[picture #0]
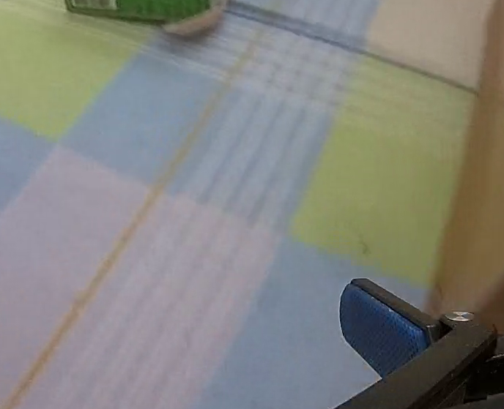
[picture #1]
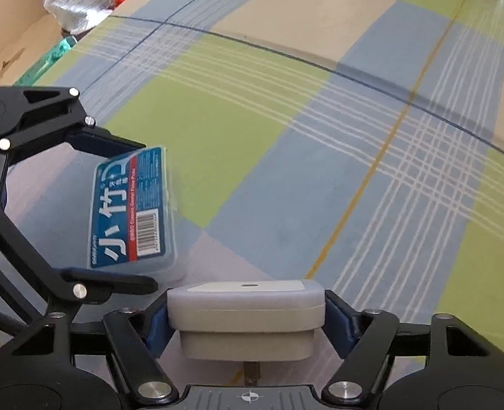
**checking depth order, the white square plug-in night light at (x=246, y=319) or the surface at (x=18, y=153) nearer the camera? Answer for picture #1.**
The white square plug-in night light at (x=246, y=319).

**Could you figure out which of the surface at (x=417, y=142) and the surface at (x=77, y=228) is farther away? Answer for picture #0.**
The surface at (x=417, y=142).

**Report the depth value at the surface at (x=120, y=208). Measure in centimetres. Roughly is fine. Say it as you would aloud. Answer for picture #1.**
Eighteen centimetres.

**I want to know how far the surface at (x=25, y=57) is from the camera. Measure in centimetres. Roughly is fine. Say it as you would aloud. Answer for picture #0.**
Thirty-six centimetres.

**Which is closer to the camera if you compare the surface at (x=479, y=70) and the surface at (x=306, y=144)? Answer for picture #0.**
The surface at (x=306, y=144).

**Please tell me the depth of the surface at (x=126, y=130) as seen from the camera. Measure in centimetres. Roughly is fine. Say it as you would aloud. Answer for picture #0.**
Thirty-three centimetres.

